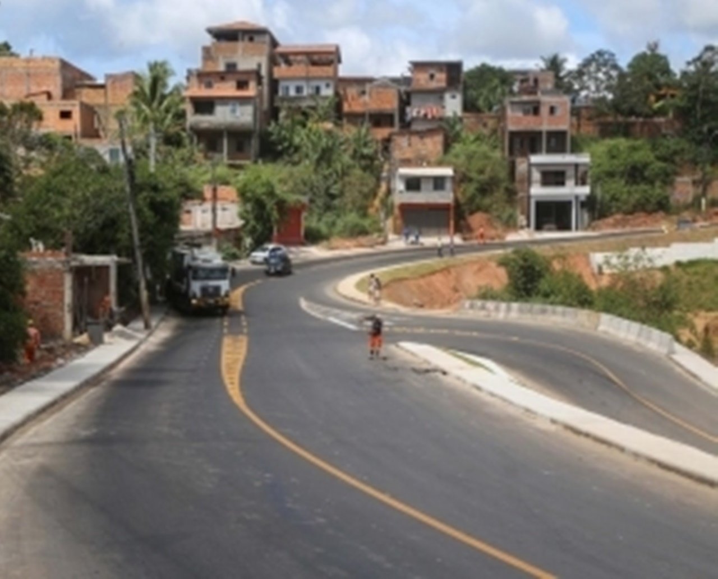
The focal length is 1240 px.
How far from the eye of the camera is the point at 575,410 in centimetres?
2431

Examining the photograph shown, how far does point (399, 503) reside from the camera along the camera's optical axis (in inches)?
571

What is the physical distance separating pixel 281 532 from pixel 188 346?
2950cm

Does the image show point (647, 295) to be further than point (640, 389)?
Yes

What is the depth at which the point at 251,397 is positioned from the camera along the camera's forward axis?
86.2 feet

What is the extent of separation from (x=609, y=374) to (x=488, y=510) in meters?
25.5

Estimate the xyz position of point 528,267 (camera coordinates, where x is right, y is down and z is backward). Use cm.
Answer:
(896, -118, -6538)

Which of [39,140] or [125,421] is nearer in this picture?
[125,421]

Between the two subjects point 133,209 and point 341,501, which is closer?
point 341,501

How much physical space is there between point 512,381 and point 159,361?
11224 mm

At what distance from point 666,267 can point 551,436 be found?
57064 millimetres

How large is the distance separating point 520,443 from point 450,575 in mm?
9056

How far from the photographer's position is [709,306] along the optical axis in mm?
68438

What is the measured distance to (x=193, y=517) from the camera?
13641mm

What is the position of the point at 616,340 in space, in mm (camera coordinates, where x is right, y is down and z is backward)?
(9841, 1953, -47375)

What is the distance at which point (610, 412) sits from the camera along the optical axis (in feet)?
105

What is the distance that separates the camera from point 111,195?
52.9 meters

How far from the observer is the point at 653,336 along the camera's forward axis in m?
46.1

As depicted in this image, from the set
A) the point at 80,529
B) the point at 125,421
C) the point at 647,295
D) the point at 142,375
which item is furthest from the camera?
the point at 647,295

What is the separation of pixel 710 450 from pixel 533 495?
1236cm

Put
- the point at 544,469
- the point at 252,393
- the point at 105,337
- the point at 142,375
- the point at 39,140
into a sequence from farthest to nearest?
the point at 39,140 → the point at 105,337 → the point at 142,375 → the point at 252,393 → the point at 544,469

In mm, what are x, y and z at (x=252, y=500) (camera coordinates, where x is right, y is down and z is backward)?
(-1258, 2495, -14648)

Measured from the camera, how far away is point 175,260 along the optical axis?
197 feet
